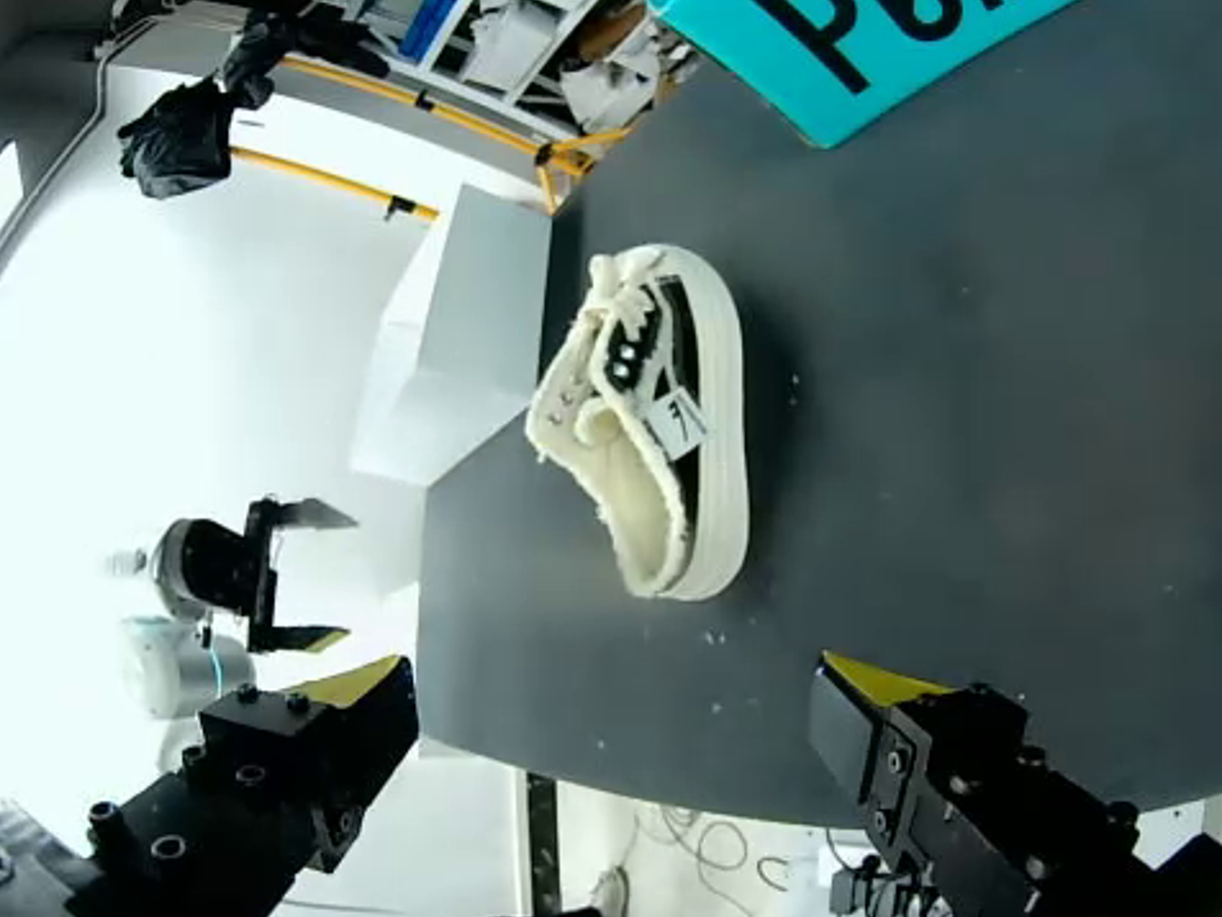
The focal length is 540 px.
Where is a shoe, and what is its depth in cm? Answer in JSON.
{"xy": [640, 404], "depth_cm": 29.9}
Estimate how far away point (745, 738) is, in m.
0.277
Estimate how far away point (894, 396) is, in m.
0.248
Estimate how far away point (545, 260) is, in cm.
66.3
